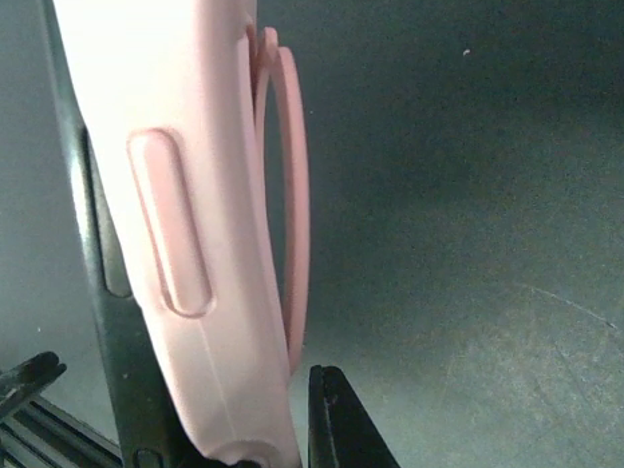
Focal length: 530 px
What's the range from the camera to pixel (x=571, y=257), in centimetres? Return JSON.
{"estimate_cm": 15.9}
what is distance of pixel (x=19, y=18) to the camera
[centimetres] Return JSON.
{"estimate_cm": 28.5}
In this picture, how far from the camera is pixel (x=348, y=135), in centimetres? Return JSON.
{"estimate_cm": 18.9}
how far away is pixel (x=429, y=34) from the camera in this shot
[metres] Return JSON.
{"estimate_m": 0.165}
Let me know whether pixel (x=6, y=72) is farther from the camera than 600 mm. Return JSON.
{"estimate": false}
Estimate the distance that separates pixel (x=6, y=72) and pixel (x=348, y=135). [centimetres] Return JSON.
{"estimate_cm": 24.4}
